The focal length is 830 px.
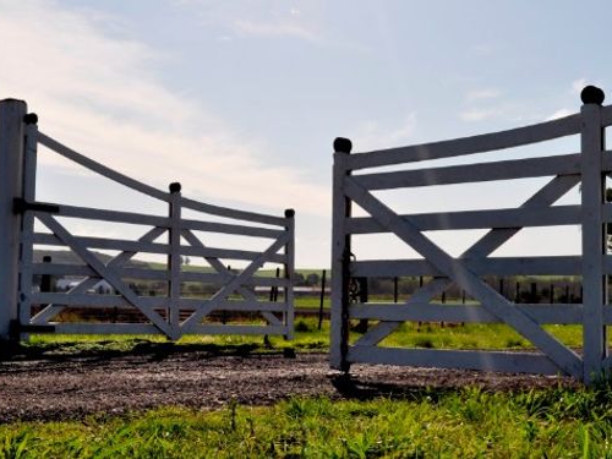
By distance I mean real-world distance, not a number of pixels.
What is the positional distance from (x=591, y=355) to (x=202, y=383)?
115 inches

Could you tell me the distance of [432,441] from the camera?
363 cm

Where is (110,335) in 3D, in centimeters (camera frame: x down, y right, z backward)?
(181, -331, -1404)

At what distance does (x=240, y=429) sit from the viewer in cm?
395

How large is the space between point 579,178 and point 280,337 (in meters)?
9.17

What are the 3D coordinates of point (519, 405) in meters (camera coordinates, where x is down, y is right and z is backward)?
(1.02, 1.24, -4.78)

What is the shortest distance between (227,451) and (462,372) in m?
4.76

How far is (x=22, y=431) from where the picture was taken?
377cm

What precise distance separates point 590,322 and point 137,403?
3.30m

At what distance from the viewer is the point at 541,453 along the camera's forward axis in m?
3.46

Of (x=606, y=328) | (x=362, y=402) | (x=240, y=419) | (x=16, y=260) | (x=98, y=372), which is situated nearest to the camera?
(x=240, y=419)

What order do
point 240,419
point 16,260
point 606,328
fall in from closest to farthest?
point 240,419 < point 606,328 < point 16,260

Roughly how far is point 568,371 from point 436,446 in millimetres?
3064

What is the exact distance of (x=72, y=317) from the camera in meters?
24.9

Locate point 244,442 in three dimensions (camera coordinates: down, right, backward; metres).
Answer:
(0.94, -0.27, -3.65)

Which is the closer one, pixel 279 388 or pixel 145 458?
pixel 145 458

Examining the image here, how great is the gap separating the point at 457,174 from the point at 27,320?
595 centimetres

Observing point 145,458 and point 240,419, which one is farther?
point 240,419

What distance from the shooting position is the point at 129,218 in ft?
37.8

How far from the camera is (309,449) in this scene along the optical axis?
3.38m

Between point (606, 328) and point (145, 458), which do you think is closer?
point (145, 458)

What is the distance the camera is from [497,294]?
21.0 ft

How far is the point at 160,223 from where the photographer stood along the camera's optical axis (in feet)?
39.1
